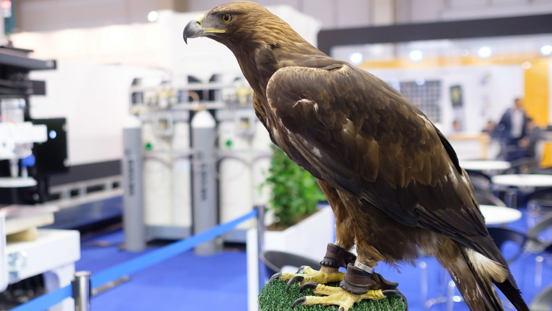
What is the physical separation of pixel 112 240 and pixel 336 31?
4.31 m

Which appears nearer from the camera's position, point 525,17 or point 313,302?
point 313,302

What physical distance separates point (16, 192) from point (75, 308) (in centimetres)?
228

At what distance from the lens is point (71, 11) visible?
13.8 metres

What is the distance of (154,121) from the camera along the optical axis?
5.67 m

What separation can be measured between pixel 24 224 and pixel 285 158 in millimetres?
2084

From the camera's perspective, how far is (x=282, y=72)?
880 millimetres

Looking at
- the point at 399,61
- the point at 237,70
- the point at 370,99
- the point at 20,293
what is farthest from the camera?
the point at 399,61

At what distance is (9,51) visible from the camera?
10.0 ft

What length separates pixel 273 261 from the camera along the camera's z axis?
238cm

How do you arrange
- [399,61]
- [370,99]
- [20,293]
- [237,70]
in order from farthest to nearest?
[399,61] → [237,70] → [20,293] → [370,99]

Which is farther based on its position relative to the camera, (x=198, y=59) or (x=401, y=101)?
(x=198, y=59)

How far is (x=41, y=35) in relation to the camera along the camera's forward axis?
9.98m

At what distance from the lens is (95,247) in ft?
19.2

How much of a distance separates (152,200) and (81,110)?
5.70ft

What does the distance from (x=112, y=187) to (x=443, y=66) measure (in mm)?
5643

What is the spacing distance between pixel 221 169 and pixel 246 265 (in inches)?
48.0

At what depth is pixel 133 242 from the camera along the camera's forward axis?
5.68m

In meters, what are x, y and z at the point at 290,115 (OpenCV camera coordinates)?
(0.03, -0.08, 0.89)

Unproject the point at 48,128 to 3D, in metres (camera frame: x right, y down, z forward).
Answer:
(-2.00, -0.24, 4.03)

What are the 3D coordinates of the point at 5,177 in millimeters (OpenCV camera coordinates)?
(-1873, 154, 3156)

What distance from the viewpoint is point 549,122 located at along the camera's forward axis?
9.66m
